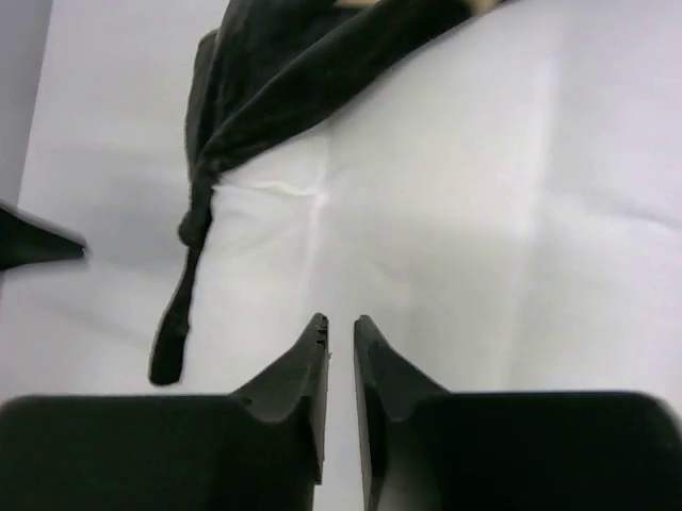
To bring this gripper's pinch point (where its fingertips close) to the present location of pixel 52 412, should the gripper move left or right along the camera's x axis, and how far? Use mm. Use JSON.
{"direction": "left", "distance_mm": 22}

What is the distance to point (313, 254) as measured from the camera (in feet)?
0.968

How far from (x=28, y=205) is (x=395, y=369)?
61.1 centimetres

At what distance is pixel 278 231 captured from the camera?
30.0cm

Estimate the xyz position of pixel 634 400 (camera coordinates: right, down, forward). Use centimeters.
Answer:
(2.4, 1.2, 3.4)

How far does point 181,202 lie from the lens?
1.385 feet

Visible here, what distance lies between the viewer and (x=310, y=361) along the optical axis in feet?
0.326

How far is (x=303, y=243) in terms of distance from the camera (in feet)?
0.973

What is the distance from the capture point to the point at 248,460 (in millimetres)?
45

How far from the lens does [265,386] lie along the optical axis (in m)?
0.083

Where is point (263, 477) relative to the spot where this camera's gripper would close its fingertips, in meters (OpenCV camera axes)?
(-0.008, 0.004, -0.096)

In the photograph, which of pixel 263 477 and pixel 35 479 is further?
pixel 263 477

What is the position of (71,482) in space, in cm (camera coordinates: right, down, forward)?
(-2.0, 1.6, 3.0)

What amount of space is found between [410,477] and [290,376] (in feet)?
0.140

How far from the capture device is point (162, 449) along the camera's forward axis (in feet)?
0.103

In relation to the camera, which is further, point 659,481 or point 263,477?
point 263,477

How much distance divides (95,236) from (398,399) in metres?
0.498

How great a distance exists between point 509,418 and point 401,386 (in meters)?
0.051

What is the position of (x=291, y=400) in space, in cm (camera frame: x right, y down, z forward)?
(-1.0, 2.6, 7.5)

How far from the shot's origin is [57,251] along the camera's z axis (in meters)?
0.236

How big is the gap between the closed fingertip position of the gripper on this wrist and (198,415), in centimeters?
11.6

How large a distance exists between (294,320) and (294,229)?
0.065 m
